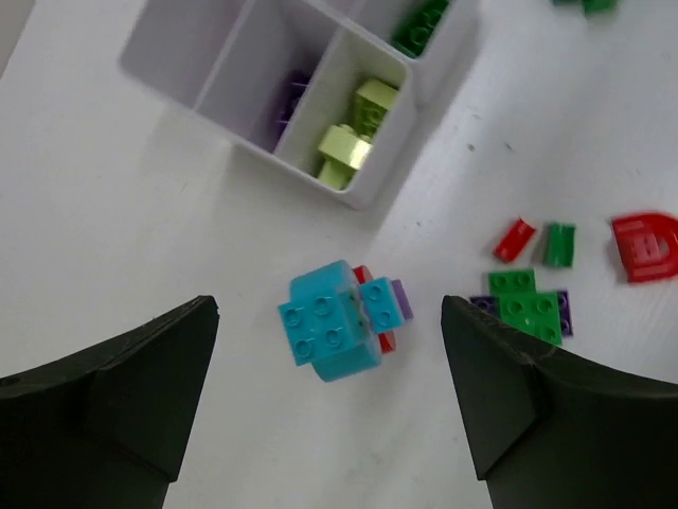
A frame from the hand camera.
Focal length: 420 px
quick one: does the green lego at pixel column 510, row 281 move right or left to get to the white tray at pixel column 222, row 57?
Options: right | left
left
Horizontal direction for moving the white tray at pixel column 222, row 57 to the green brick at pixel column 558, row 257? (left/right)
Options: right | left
right
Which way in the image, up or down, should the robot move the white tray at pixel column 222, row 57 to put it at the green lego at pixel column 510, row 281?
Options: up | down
down
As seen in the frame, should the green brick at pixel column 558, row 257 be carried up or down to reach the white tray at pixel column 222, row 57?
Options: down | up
up
